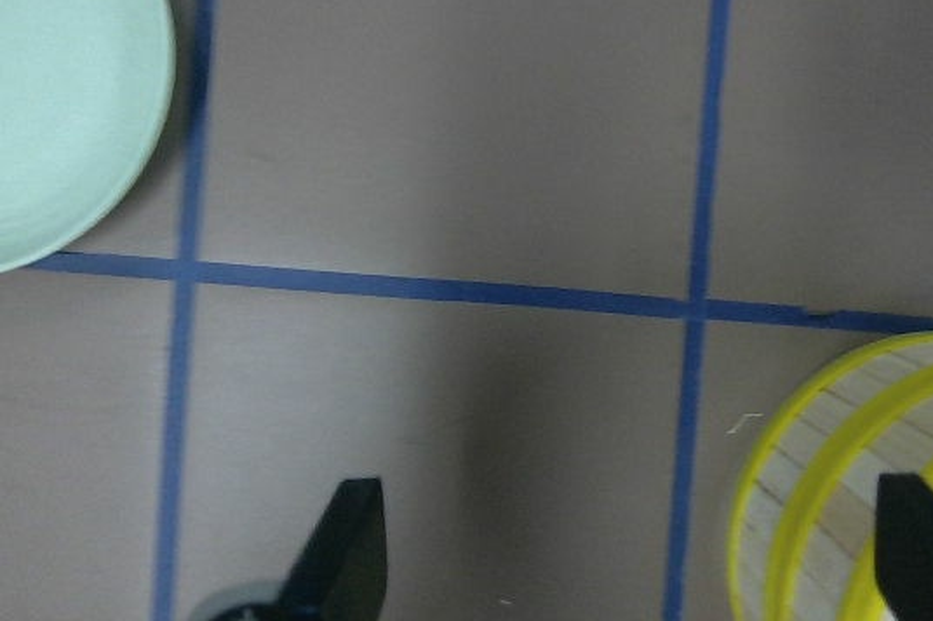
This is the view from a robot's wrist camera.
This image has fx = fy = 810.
Lining up the fingers on the plate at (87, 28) means moving them 23 cm to the left and 12 cm up.
